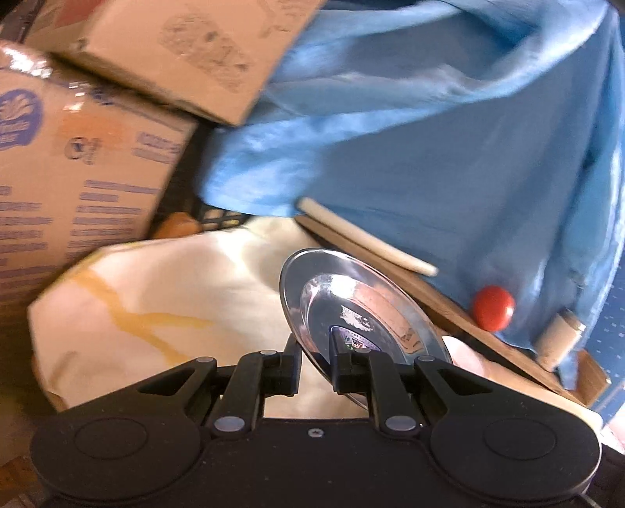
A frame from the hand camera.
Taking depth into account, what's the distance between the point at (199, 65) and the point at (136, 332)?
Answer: 7.1 inches
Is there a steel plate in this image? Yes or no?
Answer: yes
